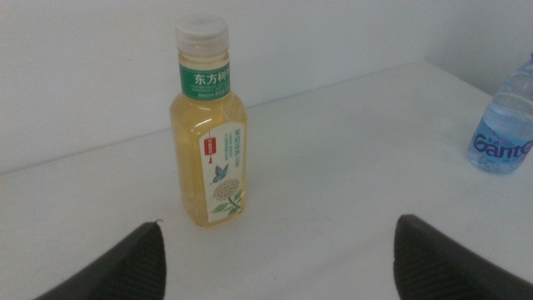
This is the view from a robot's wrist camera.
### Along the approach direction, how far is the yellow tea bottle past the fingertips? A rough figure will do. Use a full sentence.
Moving straight along its axis, the tool tip reaches the level of the yellow tea bottle after 8 in.

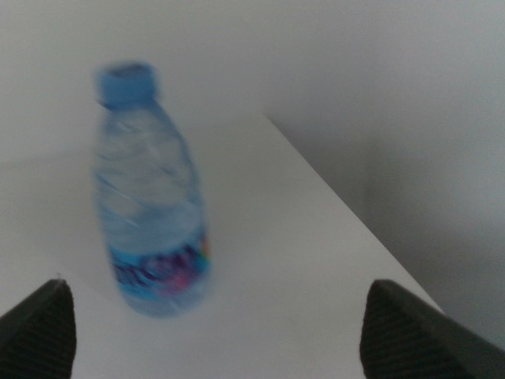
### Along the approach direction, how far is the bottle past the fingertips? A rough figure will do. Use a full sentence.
Moving straight along its axis, the tool tip reaches the level of the bottle after 6 in.

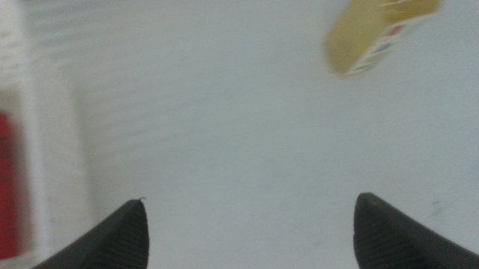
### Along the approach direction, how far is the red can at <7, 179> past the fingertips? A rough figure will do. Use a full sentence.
Moving straight along its axis, the tool tip reaches the level of the red can at <7, 179> after 7 in.

